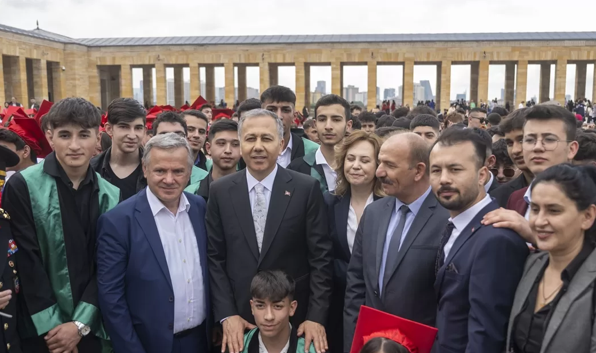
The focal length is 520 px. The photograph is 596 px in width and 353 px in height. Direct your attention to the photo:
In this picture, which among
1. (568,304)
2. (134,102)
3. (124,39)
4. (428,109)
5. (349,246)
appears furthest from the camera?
(124,39)

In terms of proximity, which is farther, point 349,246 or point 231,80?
point 231,80

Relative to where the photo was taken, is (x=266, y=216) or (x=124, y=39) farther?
(x=124, y=39)

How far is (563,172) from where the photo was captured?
2594 millimetres

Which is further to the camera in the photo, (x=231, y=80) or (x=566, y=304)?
(x=231, y=80)

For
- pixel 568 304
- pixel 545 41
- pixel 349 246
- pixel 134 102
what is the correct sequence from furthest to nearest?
1. pixel 545 41
2. pixel 134 102
3. pixel 349 246
4. pixel 568 304

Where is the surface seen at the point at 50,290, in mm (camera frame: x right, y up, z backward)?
(-1765, -812, -3702)

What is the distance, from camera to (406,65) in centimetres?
3956

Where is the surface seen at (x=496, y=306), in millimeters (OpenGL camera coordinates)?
(1046, -684, -2729)

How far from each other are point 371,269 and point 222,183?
4.30 feet

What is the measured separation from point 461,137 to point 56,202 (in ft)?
9.28

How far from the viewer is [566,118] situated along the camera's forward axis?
3.81 m

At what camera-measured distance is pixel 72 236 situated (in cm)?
378

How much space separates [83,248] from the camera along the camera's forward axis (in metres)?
3.83

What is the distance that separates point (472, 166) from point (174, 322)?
2304mm

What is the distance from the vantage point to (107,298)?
3.60 meters

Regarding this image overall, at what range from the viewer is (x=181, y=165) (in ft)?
12.4

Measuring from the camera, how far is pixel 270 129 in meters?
3.92

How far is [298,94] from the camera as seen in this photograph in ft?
134

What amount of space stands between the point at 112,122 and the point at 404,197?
3.25 metres

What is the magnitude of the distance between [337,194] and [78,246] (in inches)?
81.7

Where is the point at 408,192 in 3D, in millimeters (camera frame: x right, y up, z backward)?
(759, -110, -3573)

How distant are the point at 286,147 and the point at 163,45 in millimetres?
37693
